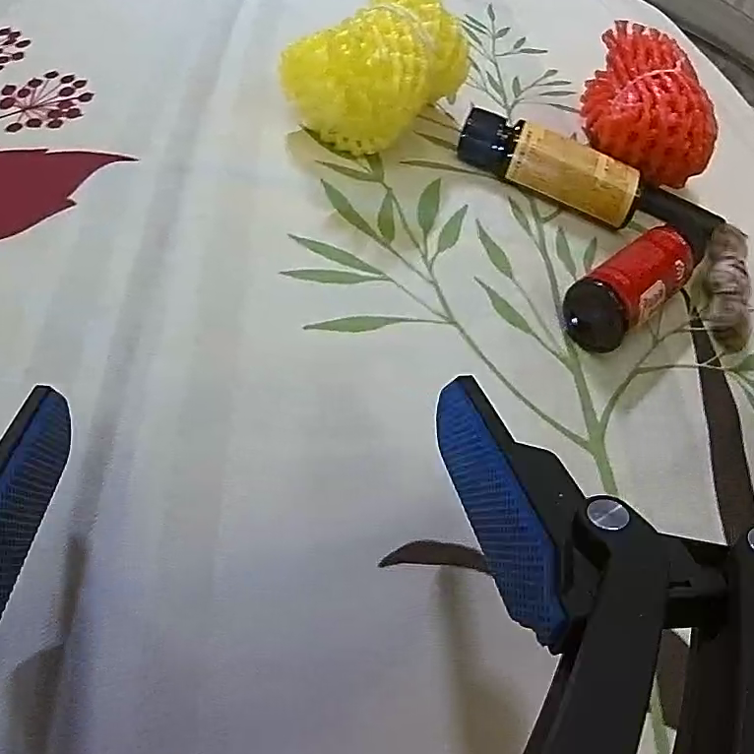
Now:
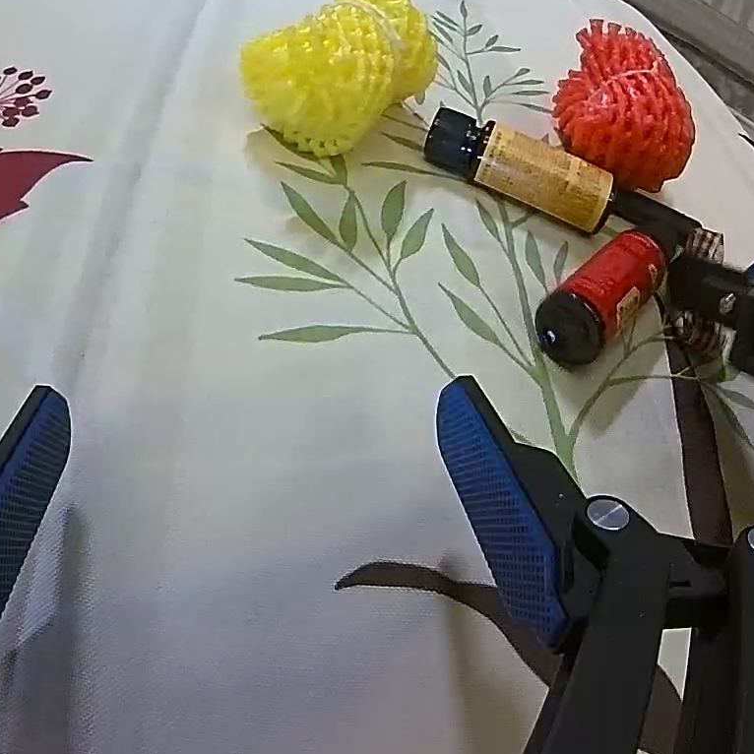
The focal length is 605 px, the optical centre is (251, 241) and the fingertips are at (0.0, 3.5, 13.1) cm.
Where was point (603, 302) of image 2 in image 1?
[627, 292]
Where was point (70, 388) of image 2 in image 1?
[121, 375]
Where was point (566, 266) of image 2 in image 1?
[595, 259]
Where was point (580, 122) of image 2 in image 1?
[607, 121]
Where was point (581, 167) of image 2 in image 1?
[608, 164]
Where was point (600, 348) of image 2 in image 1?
[623, 336]
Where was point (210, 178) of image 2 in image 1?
[253, 176]
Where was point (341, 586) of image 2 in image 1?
[385, 564]
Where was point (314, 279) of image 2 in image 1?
[355, 272]
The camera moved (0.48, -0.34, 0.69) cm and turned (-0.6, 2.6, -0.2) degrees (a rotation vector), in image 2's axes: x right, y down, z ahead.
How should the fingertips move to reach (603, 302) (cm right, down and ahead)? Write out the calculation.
In image 1: (627, 292)
Lens distortion: large, but it has little effect on this depth
Without the rotation = (627, 292) rotated by (0.6, -2.6, 0.2) degrees = (590, 286)
Parallax in y = 286 − 302 = -16 px
Pixels from centre = 286 − 241 = 45 px
Depth = (focal length × move down − pixels from centre × move ahead) ÷ parallax = (605 × (-0.34) − 45 × 0.69) ÷ (-16) = (-205.7 − 31.05) ÷ (-16) = -236.75 ÷ (-16) = 14.8 cm
Right of the camera ≈ 9.8 cm
Down from the camera ≈ 1.7 cm
From the fingertips = (right, down, depth) − fingertips = (9.8, 1.7, 14.8) − (0.0, 3.5, 13.1) = (9.8, -1.8, 1.7) cm
Would the fingertips close on that exact spot? no
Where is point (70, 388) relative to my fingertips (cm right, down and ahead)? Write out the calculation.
In image 1: (121, 375)
Lens distortion: too large to triangulate
Depth by eye ≈ 14.3 cm
Right of the camera ≈ -4.5 cm
Down from the camera ≈ 3.7 cm
From the fingertips = (right, down, depth) − fingertips = (-4.5, 3.7, 14.3) − (0.0, 3.5, 13.1) = (-4.5, 0.2, 1.2) cm
Would the fingertips close on that exact spot? maybe
